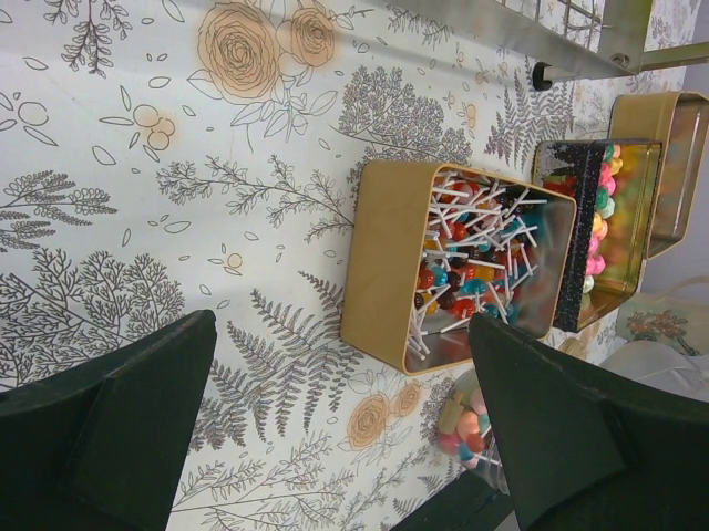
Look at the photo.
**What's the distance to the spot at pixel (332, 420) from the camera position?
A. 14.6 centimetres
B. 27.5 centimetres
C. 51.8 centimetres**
B

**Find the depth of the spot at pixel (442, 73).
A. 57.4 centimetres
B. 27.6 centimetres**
B

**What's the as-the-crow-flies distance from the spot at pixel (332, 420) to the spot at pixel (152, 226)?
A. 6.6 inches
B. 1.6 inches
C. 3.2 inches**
A

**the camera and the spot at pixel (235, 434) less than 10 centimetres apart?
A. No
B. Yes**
A

